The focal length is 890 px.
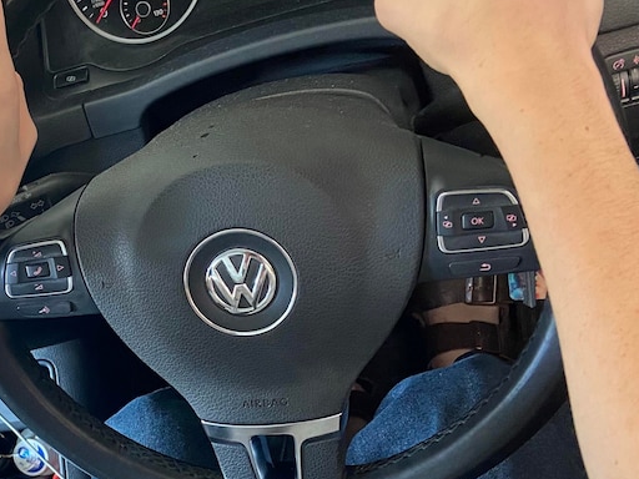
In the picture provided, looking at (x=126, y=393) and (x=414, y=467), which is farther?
(x=126, y=393)

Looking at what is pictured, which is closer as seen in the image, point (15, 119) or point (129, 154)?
point (15, 119)

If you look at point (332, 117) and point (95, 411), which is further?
point (95, 411)

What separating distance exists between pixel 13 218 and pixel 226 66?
22 cm

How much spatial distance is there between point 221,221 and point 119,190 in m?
0.08

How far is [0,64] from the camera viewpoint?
1.89ft

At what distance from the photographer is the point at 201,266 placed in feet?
1.98

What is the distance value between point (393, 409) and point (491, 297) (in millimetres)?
188

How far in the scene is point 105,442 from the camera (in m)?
0.65

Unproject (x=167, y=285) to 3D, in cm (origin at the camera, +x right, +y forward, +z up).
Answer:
(-10, 61, -3)

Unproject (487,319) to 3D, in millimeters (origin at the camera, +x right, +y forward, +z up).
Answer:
(171, 919, -82)

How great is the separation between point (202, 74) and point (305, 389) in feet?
0.96

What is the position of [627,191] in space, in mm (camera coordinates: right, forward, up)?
(151, 445, 24)

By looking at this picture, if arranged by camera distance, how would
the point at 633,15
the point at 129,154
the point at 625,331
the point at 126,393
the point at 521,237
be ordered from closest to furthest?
the point at 625,331 < the point at 521,237 < the point at 633,15 < the point at 129,154 < the point at 126,393

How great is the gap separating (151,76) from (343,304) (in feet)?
0.99

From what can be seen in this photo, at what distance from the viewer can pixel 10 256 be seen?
633 millimetres

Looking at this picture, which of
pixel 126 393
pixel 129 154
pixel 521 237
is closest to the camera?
pixel 521 237

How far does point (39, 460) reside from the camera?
1070 millimetres

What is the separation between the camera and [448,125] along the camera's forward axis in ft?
2.54

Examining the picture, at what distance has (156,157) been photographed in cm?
62

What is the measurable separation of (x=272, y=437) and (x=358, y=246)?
17 cm

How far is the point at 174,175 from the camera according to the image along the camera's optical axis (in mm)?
606

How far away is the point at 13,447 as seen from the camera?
1.08 meters
